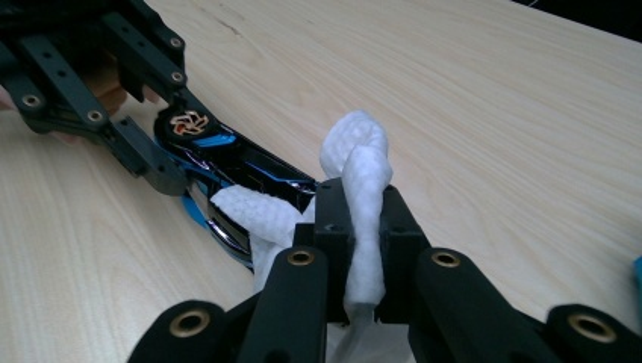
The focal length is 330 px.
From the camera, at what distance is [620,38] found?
370mm

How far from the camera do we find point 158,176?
0.493 ft

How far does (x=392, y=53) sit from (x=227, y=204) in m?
0.28

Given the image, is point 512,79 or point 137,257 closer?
point 137,257

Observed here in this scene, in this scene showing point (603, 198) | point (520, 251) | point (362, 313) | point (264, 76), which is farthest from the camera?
point (264, 76)

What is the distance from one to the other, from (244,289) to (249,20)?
33.1 centimetres

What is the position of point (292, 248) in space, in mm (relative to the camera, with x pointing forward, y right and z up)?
(70, -6, -14)

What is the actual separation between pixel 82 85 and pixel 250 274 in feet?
0.40

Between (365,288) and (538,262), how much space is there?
15.5 cm

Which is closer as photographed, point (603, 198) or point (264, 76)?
point (603, 198)

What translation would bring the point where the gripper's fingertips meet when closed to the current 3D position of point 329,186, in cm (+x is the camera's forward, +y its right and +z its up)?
(-1.1, -0.6, 0.5)

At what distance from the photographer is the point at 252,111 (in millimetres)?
269

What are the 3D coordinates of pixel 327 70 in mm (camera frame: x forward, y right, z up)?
(314, 7, 106)

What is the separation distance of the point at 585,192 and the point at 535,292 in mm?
93

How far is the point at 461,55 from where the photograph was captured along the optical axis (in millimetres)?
339

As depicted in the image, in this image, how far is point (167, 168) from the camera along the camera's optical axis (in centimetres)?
15.2

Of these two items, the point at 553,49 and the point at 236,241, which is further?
the point at 553,49

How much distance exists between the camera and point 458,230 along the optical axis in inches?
7.71

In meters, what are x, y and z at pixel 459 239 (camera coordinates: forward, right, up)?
(0.192, 0.081, -0.034)

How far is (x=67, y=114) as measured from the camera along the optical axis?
0.15 metres

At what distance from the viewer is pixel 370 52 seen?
1.113 feet

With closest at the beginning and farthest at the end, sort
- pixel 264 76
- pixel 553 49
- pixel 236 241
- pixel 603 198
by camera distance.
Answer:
1. pixel 236 241
2. pixel 603 198
3. pixel 264 76
4. pixel 553 49

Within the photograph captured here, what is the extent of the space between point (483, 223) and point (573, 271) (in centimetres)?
5.0

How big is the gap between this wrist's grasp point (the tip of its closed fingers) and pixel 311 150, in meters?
0.13

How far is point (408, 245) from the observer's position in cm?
7.5

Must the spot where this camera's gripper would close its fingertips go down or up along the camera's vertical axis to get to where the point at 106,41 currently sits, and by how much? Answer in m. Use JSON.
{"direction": "up", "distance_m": 0.081}

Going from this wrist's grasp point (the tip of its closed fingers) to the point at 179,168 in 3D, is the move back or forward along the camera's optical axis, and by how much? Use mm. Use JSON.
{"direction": "forward", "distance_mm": 47}
